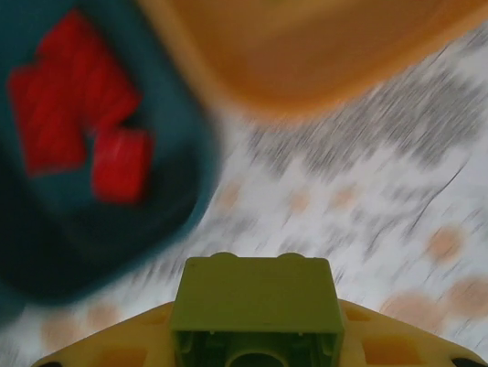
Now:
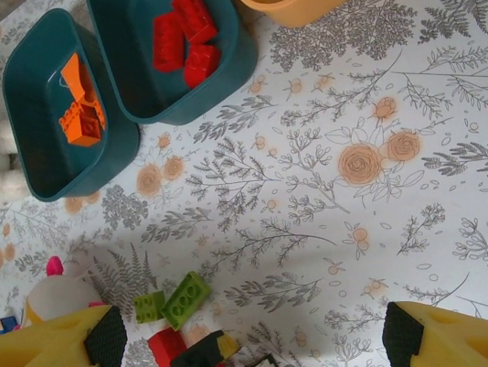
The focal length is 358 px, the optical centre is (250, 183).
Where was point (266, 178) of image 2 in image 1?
hidden
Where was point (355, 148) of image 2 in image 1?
[401, 301]
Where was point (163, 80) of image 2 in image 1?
[51, 179]
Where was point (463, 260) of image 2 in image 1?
out of view
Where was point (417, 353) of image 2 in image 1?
on the gripper
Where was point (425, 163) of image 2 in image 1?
out of view
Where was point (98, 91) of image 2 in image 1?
out of view
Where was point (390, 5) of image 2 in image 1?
[445, 80]
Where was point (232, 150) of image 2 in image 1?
hidden
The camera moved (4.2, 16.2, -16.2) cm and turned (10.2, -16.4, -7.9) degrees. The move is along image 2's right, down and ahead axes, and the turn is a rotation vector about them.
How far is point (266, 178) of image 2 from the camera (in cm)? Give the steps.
Same point in image 1: hidden, so can't triangulate
Estimated depth ≈ 37.9 cm
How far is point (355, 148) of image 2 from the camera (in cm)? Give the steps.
Same point in image 1: (401, 301)
Lens distortion: small
Corrected for the turn = (401, 301) rotated by (-10.2, 16.4, 7.9) degrees = (536, 444)
Parallax in y = 444 - 148 = 296 px
Pixels from centre = 444 - 183 = 261 px
Depth = (focal length × move down - pixels from centre × move ahead) / parallax = (358 × 16.2 - 261 × (-16.2)) / 296 = (5799.6 - (-4228.2)) / 296 = 10027.8 / 296 = 33.9 cm
